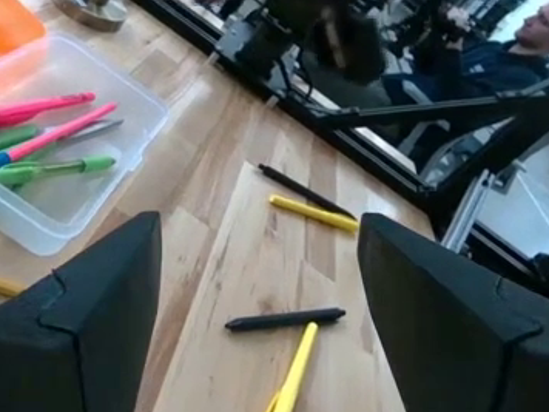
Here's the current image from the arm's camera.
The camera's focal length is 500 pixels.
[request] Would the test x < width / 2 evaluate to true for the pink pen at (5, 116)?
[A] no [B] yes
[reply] B
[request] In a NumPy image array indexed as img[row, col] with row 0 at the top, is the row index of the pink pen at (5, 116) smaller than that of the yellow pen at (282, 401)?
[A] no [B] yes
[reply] B
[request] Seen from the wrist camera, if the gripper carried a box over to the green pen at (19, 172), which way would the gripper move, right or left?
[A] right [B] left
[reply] B
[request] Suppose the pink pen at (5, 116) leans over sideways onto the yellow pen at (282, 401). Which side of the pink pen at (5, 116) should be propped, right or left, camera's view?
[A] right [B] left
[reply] A
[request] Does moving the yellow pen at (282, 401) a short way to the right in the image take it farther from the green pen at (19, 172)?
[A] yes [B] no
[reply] A
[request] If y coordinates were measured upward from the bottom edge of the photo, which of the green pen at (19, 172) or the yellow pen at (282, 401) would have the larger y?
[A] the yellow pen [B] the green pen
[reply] B
